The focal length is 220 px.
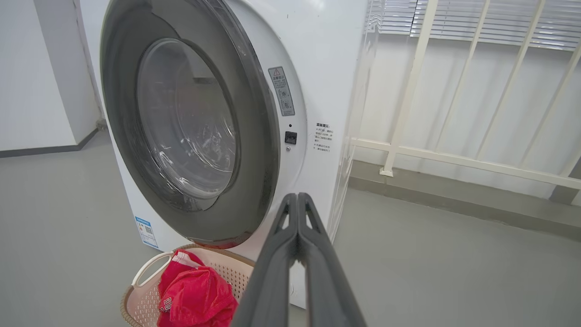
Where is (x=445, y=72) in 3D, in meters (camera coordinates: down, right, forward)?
(-0.416, 0.726, 1.010)

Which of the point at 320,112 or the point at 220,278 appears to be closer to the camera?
the point at 320,112

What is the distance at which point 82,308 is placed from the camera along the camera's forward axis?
537 millimetres

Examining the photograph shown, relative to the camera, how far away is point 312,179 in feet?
1.33

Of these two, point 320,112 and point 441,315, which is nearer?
point 320,112

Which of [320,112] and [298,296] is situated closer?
[320,112]

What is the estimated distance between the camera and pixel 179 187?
1.677 feet

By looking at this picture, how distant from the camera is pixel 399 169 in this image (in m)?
1.25

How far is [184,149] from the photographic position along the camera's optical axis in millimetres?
526

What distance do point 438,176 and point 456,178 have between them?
8.7 cm

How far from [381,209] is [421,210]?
7.64 inches

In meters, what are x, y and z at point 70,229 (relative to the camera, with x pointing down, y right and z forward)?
(0.253, -0.821, 0.794)

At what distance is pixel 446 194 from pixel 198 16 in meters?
1.25

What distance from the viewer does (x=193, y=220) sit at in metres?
0.49

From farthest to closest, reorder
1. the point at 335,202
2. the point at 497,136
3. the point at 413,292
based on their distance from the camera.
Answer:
the point at 497,136 → the point at 413,292 → the point at 335,202

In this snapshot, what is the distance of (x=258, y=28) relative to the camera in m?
0.35

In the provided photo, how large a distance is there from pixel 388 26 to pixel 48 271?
1.55 m

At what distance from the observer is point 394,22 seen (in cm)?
97.9

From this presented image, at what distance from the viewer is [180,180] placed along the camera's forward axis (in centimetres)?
51.7

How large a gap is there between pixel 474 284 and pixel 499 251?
0.860ft

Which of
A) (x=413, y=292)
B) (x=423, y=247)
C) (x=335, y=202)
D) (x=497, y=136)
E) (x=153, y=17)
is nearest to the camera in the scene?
(x=153, y=17)

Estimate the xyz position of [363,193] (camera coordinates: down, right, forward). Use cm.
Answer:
(16.1, 38.3, 114.3)

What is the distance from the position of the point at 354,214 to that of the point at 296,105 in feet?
2.41
